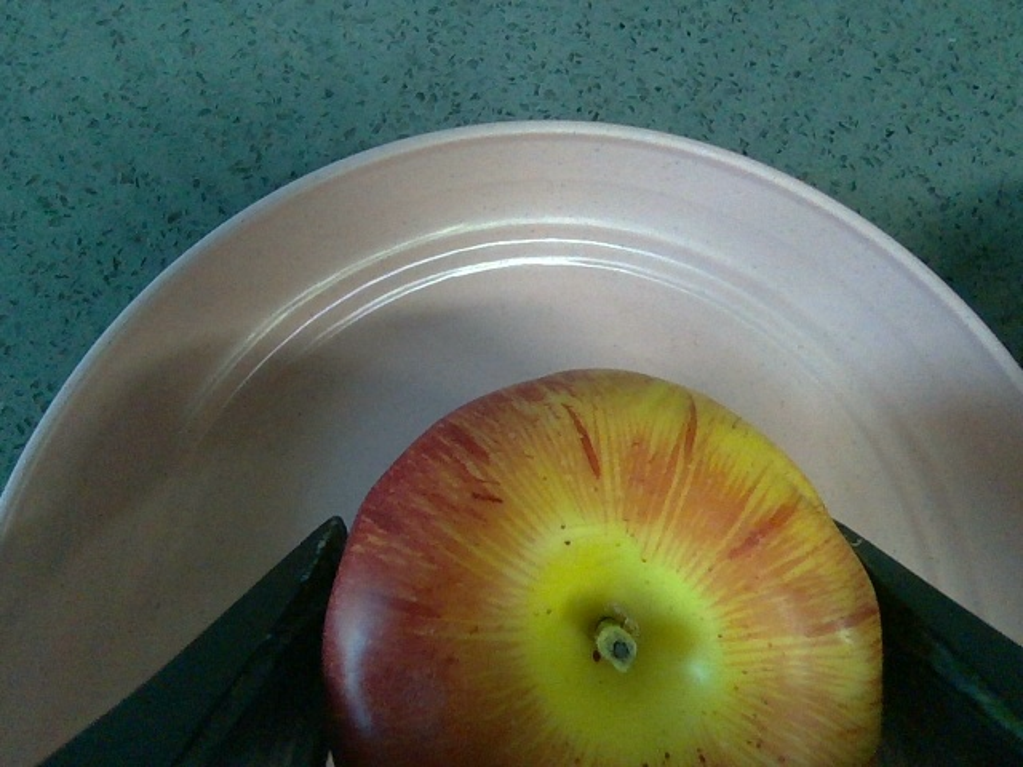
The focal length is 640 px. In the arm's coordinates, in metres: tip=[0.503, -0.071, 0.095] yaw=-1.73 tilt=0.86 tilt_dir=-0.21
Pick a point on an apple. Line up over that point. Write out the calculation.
Apple: pixel (592, 574)
Going straight down, the gripper lands at: (566, 526)
Offset right in the picture: about -0.002 m
Offset up in the picture: about -0.008 m
Picture right, in the arm's axes = (cos(yaw), sin(yaw)) = (cos(-1.73), sin(-1.73)) = (-0.159, -0.987)
Picture up, in the arm's axes = (-sin(yaw), cos(yaw)) = (0.987, -0.159)
Move = offset right * picture right + offset up * picture up = -0.002 * (-0.159, -0.987) + (-0.008) * (0.987, -0.159) = (-0.008, 0.003) m
Goal = tip + move = (0.503, -0.071) + (-0.008, 0.003) = (0.495, -0.068) m
Length of the move = sqrt((-0.008)^2 + 0.003^2) = 0.009 m
Lined up to begin with (within 0.02 m)? 0.009 < 0.02, so yes
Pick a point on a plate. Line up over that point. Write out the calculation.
Plate: pixel (435, 270)
Going straight down, the gripper lands at: (566, 526)
Offset right in the picture: about -0.024 m
Offset up in the picture: about 0.058 m
Picture right, in the arm's axes = (cos(yaw), sin(yaw)) = (cos(-1.73), sin(-1.73)) = (-0.159, -0.987)
Picture up, in the arm's axes = (-sin(yaw), cos(yaw)) = (0.987, -0.159)
Move = offset right * picture right + offset up * picture up = -0.024 * (-0.159, -0.987) + 0.058 * (0.987, -0.159) = (0.061, 0.014) m
Goal = tip + move = (0.503, -0.071) + (0.061, 0.014) = (0.564, -0.057) m
Length of the move = sqrt(0.061^2 + 0.014^2) = 0.063 m
Lined up to begin with (within 0.02 m)? 0.063 >= 0.02, so no
